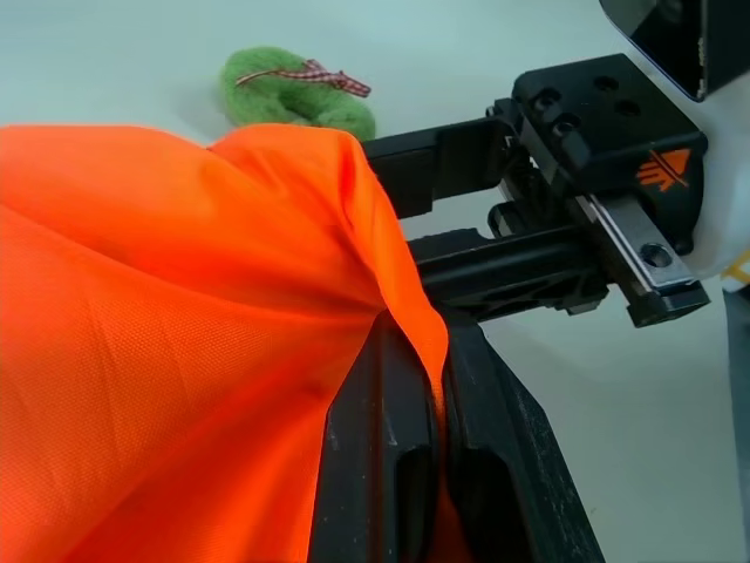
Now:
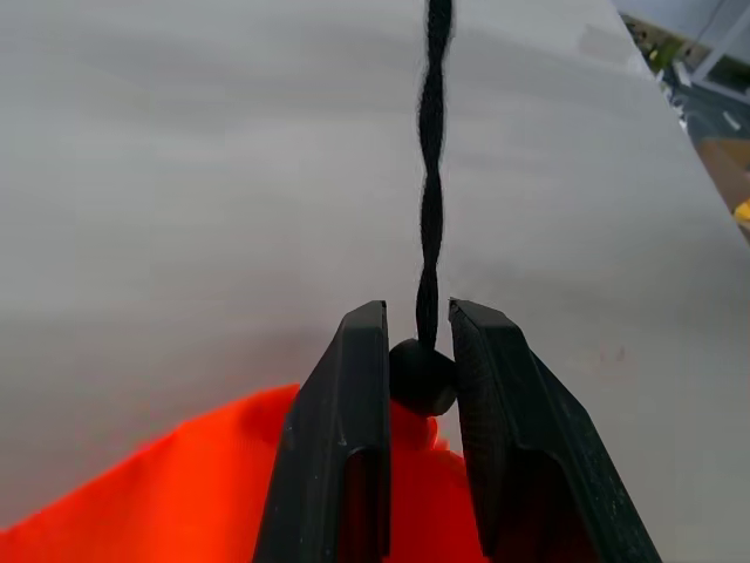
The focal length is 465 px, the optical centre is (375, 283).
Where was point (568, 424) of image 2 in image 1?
on the gripper
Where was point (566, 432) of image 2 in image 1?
on the gripper
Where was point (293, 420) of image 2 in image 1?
on the gripper
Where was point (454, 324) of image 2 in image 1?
on the gripper
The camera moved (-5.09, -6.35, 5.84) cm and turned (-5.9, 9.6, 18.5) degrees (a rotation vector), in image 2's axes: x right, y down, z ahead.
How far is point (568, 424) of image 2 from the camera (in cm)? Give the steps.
In image 1: it moves with the camera, so can't triangulate
Depth by eye ≈ 6.5 cm
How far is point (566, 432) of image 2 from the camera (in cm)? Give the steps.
In image 1: it moves with the camera, so can't triangulate
Depth by eye ≈ 6.3 cm
